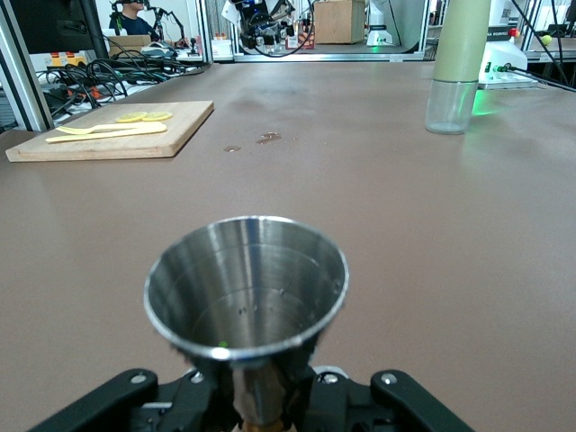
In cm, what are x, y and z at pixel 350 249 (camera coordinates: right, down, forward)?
(5.0, 2.5, 29.3)

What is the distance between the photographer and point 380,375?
10.2 centimetres

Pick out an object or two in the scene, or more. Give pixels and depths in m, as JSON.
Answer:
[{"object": "metal cup", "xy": [245, 285], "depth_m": 0.115}]

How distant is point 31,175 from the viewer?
17.92 inches

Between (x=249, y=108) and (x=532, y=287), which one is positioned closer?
(x=532, y=287)

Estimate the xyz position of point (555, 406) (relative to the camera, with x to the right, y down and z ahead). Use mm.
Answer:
(130, 92, 170)

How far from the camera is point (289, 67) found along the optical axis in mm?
1507

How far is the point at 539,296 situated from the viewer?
0.238 m

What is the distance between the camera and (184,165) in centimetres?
47.9

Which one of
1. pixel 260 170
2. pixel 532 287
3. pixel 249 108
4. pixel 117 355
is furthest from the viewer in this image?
pixel 249 108

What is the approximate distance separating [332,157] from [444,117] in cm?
23.4

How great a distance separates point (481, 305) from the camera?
0.761 ft

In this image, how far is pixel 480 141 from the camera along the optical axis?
546 millimetres

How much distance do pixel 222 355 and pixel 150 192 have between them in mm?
367

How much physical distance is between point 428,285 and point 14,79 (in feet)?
2.293

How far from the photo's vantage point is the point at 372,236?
311mm

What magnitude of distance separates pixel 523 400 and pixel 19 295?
323 millimetres

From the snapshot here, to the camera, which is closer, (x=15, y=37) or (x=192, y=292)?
(x=192, y=292)
